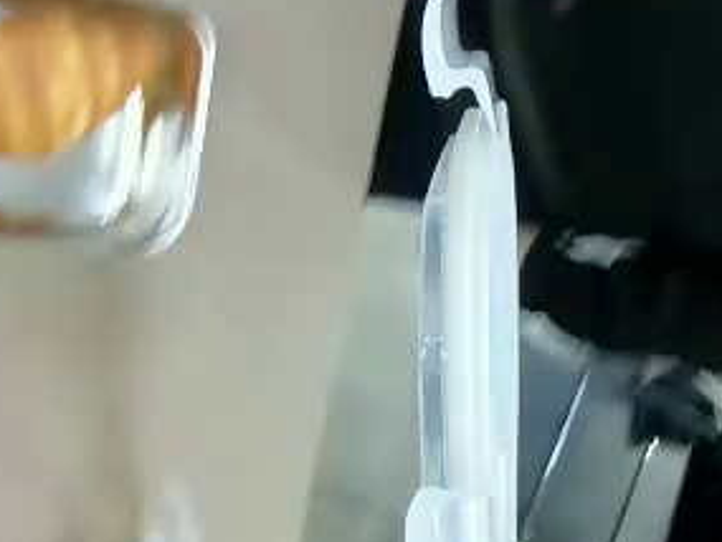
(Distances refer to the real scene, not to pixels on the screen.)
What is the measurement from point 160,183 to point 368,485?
149.9 cm

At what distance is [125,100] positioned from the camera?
463 millimetres

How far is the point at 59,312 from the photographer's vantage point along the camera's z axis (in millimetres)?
482

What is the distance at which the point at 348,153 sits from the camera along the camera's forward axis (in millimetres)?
588

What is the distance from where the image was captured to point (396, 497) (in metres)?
1.972

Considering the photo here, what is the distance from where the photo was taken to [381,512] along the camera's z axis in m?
1.952

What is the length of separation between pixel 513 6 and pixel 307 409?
31.2cm

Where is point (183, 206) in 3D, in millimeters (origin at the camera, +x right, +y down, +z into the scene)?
(-96, -35, 488)

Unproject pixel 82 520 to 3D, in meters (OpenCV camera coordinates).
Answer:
(-0.165, 0.145, 0.510)

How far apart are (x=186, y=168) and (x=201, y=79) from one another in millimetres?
52

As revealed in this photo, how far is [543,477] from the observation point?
7.610 feet

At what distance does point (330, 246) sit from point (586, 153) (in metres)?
0.184

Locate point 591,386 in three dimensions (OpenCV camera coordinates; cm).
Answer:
(61.3, 30.5, 238.0)

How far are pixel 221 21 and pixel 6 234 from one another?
6.74 inches

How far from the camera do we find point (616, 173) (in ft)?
1.933

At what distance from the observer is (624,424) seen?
251.7 centimetres

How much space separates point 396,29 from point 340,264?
16.0 centimetres

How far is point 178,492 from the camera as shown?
551 millimetres
